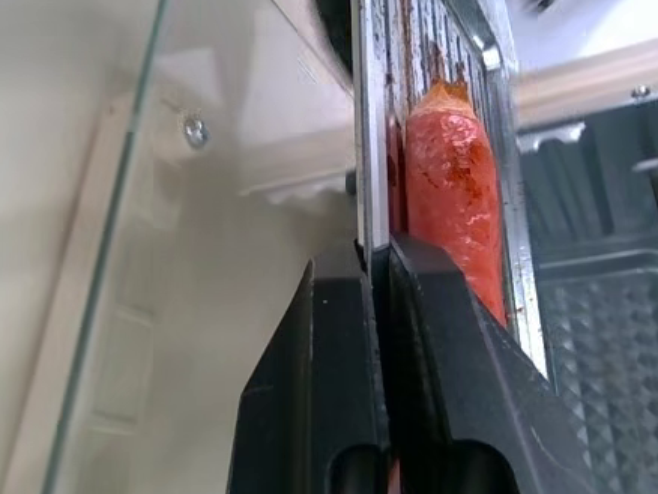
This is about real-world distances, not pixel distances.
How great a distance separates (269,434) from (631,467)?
0.353 m

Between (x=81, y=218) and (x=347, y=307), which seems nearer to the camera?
(x=347, y=307)

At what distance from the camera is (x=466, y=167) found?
113 mm

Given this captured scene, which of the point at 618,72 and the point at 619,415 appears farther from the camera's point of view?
the point at 619,415

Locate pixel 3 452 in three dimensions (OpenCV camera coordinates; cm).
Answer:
(-8.8, 5.6, 16.5)

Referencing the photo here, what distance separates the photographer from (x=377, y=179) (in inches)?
4.09

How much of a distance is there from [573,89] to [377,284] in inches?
8.60

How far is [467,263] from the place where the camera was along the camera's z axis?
107 millimetres

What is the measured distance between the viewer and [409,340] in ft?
0.233

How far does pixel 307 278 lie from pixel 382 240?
0.054 ft

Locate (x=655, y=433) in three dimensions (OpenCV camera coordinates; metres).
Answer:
(0.188, 0.107, 0.343)

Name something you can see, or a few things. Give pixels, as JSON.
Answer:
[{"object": "lowered glass door", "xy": [188, 280]}]

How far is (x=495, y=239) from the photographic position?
0.371 ft

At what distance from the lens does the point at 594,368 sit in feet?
1.234

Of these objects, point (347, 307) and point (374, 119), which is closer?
point (347, 307)

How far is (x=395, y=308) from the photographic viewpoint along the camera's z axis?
0.078 m

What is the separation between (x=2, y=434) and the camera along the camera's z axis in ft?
0.544
